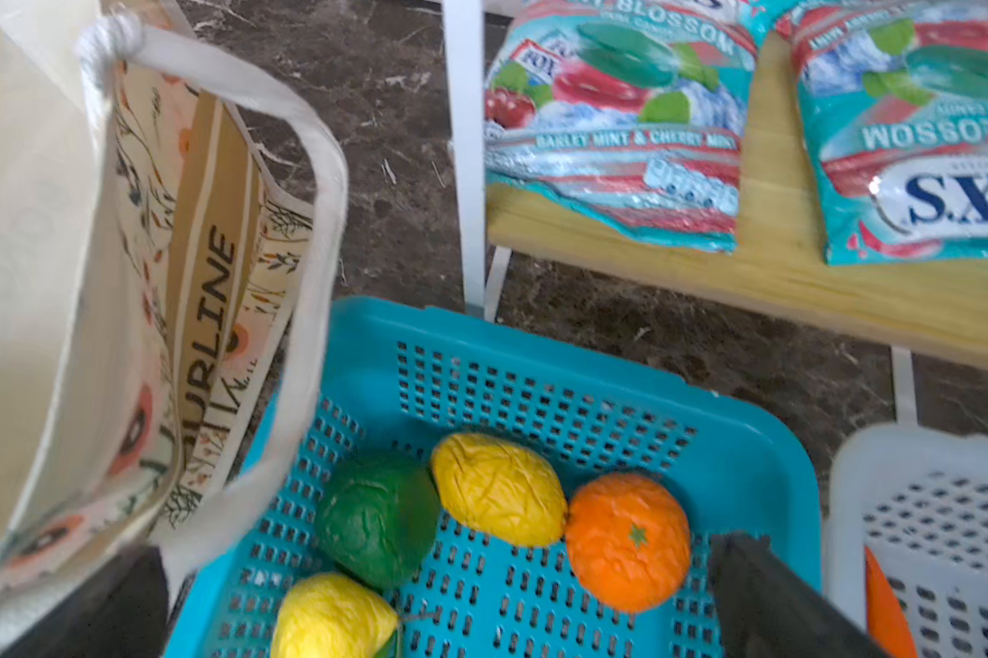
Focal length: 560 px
What's the end-to-end length of the yellow fruit seen at 499,485 (cm)? Round it.

8 cm

